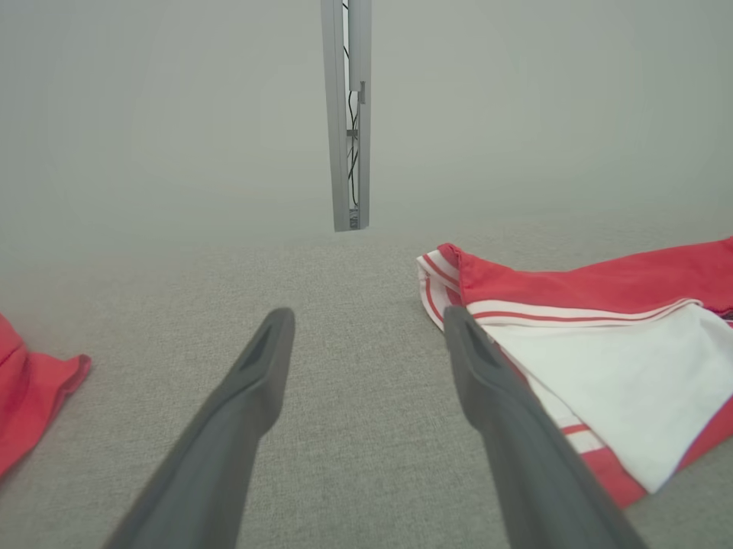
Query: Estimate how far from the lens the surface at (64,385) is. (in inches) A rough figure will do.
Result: Approximately 8 inches.
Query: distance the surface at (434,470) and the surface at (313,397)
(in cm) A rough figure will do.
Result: Approximately 8 centimeters.
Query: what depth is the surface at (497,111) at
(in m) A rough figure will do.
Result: Approximately 0.68 meters.
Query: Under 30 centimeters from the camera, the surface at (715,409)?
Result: Yes.
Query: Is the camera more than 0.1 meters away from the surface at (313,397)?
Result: Yes.
